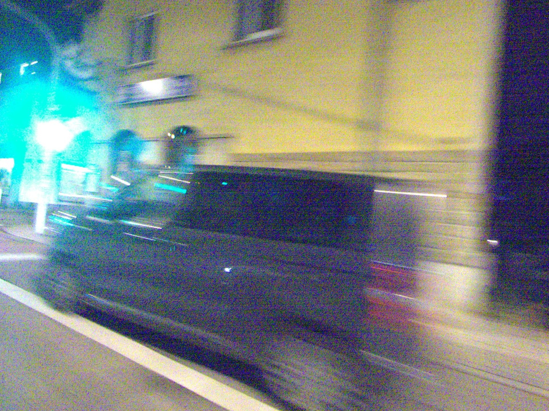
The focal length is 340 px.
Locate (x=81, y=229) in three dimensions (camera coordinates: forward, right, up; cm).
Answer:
(404, -221, -27)

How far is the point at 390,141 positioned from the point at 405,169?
579mm

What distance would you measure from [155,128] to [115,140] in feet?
6.84

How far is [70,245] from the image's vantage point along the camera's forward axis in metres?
4.02

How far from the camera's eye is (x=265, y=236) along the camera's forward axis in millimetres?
2735

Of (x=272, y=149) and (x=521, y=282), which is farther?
(x=521, y=282)

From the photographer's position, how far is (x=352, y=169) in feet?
20.6

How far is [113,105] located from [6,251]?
16.3 ft

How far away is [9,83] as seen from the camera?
77.6 feet

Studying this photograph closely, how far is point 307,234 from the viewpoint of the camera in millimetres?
2687

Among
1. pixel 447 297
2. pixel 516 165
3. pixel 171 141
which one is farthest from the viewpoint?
pixel 516 165

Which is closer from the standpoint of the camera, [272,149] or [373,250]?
[373,250]

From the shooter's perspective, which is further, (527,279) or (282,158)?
(527,279)

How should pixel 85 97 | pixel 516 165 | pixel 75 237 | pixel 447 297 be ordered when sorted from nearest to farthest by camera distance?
pixel 75 237 < pixel 447 297 < pixel 85 97 < pixel 516 165

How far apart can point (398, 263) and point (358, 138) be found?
14.6 ft

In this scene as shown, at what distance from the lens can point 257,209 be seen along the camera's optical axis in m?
2.70

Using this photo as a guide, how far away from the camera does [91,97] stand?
1097 cm

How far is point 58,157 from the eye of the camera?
22.1 m

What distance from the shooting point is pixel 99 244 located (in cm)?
378

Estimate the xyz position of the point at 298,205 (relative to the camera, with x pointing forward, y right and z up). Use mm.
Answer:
(2615, 185, 0)

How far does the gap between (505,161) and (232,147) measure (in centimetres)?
5267

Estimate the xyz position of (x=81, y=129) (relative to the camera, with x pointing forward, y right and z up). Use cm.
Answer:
(1029, -558, 211)

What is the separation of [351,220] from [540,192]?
1956 inches
